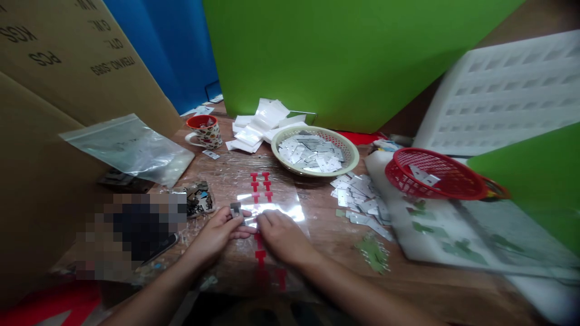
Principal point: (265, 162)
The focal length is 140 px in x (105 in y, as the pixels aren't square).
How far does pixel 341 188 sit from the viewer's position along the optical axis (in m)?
0.40

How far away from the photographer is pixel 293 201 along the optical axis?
1.187 feet

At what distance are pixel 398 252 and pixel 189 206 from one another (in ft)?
1.53

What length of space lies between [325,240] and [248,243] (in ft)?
0.54

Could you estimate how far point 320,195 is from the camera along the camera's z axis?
380mm

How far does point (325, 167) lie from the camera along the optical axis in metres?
0.38

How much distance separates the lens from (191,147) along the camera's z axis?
47.1 centimetres

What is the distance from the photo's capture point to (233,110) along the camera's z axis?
0.54 m

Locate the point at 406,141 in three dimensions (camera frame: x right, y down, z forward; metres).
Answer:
(0.525, -0.102, 0.532)

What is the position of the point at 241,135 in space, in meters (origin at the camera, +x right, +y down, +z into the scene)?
(-0.081, -0.117, 0.473)

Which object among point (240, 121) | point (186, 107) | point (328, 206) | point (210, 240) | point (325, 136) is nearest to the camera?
point (210, 240)

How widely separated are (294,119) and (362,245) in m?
0.50

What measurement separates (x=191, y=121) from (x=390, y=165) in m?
0.54

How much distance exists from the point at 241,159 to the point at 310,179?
22.1cm

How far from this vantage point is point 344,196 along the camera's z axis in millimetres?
378

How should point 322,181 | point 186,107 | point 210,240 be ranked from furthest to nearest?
point 186,107, point 322,181, point 210,240

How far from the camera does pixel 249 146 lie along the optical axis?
46.3cm

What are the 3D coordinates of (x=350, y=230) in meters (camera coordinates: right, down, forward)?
(0.192, 0.206, 0.323)

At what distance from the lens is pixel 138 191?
1.110 feet

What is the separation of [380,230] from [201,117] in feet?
1.93

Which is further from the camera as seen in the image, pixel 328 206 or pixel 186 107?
pixel 186 107

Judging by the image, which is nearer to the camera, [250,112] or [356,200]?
[356,200]
